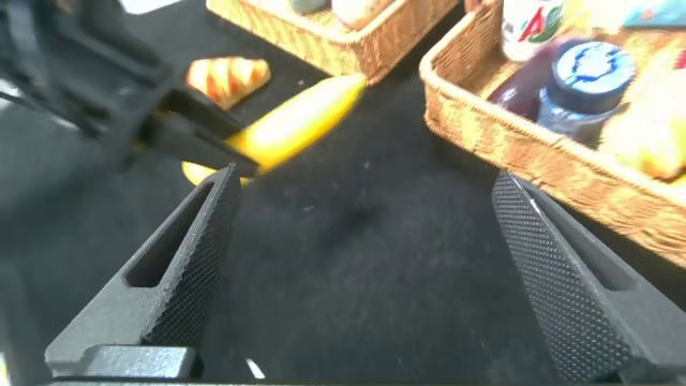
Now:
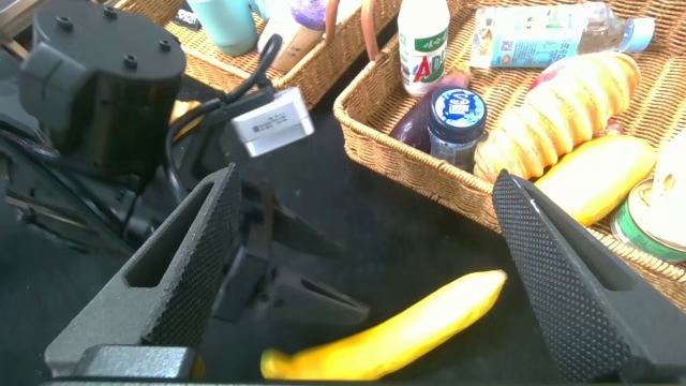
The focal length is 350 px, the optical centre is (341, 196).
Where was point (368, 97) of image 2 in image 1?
[459, 58]
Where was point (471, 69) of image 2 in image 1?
[592, 29]
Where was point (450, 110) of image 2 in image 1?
[580, 71]
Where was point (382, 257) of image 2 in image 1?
[463, 248]
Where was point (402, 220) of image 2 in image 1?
[491, 207]
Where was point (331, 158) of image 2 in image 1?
[407, 128]
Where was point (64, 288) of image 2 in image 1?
[122, 244]
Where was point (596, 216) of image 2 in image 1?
out of view
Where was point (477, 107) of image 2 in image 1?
[620, 67]
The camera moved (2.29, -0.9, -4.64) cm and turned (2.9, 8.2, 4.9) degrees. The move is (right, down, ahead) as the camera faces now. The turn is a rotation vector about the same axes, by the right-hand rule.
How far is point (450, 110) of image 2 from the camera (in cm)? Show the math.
In image 1: (580, 71)
Lens distortion: small
Corrected for the turn = (580, 71) rotated by (-2.9, -8.2, -4.9) degrees = (500, 83)
Disparity in x = 500 - 450 = 50 px
Pixels from centre = 500 - 341 = 159 px
Depth = (focal length × move right - pixels from centre × move ahead) / disparity = (350 × 2.29 - 159 × (-4.64)) / 50 = (801.5 - (-737.76)) / 50 = 1539.26 / 50 = 30.8 cm
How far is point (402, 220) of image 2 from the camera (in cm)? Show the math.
In image 1: (491, 207)
Lens distortion: small
Corrected for the turn = (491, 207) rotated by (-2.9, -8.2, -4.9) degrees = (436, 214)
Disparity in x = 436 - 402 = 34 px
Pixels from centre = 436 - 341 = 95 px
Depth = (focal length × move right - pixels from centre × move ahead) / disparity = (350 × 2.29 - 95 × (-4.64)) / 34 = (801.5 - (-440.8)) / 34 = 1242.3 / 34 = 36.5 cm
